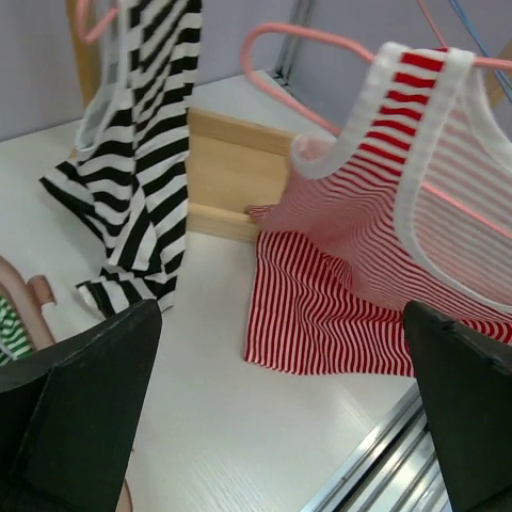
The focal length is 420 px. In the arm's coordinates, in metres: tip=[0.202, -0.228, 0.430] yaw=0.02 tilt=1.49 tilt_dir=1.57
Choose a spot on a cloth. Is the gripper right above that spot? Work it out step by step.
Cloth: at (124, 180)
Where the gripper would land: (187, 480)
Offset right in the picture ~ -0.122 m
Offset up in the picture ~ 0.256 m
Picture right, in the arm's axes = (cos(yaw), sin(yaw)) = (cos(0.02), sin(0.02)) = (1.000, 0.020)
Picture up, in the arm's axes = (-sin(yaw), cos(yaw)) = (-0.020, 1.000)
Move = offset right * picture right + offset up * picture up = -0.122 * (1.000, 0.020) + 0.256 * (-0.020, 1.000) = (-0.127, 0.254) m
Target = tip + move = (0.202, -0.228) + (-0.127, 0.254) = (0.075, 0.026) m
Length of the move = sqrt((-0.127)**2 + 0.254**2) = 0.284 m
Lined up (within 0.02 m)? 0.284 >= 0.02, so no
